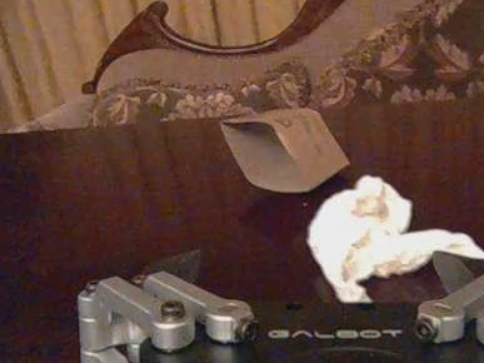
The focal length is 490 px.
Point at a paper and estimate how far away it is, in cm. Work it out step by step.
Pixel: (268, 143)
Endpoints: (241, 170), (324, 122)
Size in the image = sqrt((324 - 241)^2 + (170 - 122)^2) = 96 px
True size ≈ 7.8 cm
Distance = focal length * true size / size in the image = 490 * 7.8 / 96 = 39.8 cm
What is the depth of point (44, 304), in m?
0.284
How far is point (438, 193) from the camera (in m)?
0.352
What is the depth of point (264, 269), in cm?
29.0
